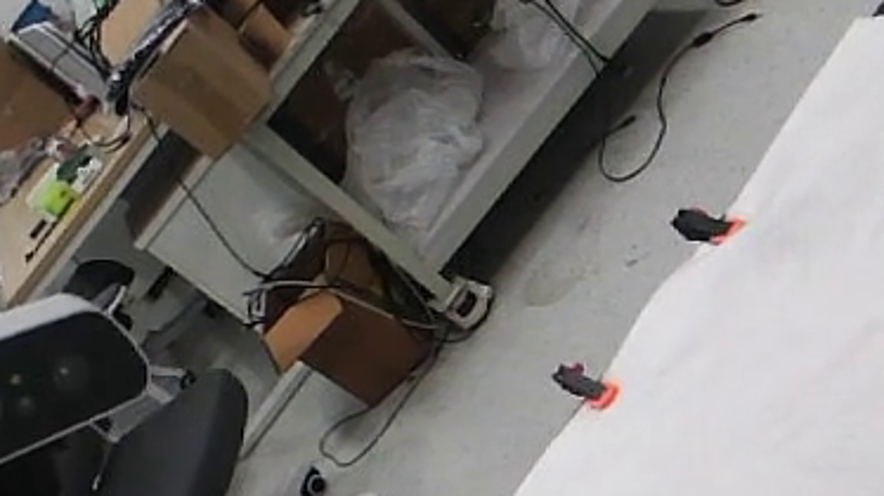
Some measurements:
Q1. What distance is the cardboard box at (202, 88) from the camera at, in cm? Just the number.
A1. 229

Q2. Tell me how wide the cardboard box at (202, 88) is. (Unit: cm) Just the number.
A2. 22

